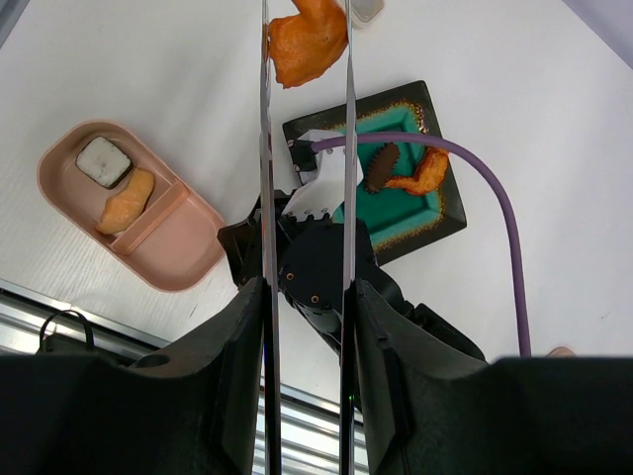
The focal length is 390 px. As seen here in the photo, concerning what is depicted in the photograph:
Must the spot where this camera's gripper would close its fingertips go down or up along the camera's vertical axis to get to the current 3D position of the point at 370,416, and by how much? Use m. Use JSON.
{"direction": "down", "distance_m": 0.029}

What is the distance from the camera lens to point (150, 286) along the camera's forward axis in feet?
1.305

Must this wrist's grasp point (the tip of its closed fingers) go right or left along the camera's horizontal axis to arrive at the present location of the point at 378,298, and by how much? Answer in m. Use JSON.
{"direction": "right", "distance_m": 0.021}

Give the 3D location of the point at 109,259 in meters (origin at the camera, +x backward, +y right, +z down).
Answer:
(-0.414, -0.226, 0.020)

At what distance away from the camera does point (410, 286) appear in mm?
539

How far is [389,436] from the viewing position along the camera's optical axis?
0.080 metres

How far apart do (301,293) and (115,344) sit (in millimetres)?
307

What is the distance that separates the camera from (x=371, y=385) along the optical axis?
104mm

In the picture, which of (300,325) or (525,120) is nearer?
(300,325)

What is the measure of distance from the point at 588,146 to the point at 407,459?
2.437 feet

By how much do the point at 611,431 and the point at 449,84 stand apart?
23.14 inches

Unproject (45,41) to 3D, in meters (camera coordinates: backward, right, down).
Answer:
(-0.385, -0.275, -0.202)

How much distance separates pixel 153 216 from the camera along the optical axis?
1.352ft

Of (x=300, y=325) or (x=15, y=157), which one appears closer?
(x=15, y=157)

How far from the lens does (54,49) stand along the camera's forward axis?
0.388 m

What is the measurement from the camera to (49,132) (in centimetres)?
39.0

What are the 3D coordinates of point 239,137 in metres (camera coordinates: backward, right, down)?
(-0.453, -0.092, -0.122)

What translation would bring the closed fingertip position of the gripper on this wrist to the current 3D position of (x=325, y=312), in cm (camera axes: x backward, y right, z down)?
(-6.4, 0.6, 2.0)

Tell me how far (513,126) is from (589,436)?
0.649 metres

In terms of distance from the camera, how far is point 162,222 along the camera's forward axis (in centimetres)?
42.5

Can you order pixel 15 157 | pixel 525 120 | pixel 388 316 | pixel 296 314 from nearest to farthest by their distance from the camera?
pixel 388 316
pixel 15 157
pixel 296 314
pixel 525 120

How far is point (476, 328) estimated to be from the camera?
1.903ft

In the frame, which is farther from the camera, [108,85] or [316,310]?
[108,85]

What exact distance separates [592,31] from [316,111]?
512 mm

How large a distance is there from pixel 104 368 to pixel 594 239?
0.792 metres

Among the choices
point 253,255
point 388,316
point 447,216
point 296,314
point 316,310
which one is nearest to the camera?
point 388,316

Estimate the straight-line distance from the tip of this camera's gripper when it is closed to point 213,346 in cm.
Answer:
6.9
